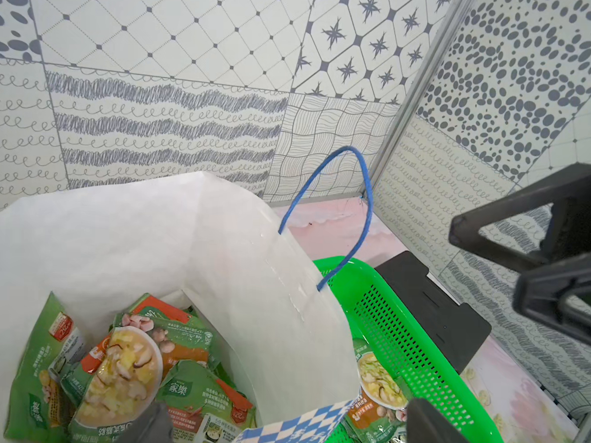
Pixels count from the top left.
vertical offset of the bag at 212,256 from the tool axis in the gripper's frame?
0.096 m down
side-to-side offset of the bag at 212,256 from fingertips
0.097 m to the left
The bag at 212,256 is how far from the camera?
0.384 m
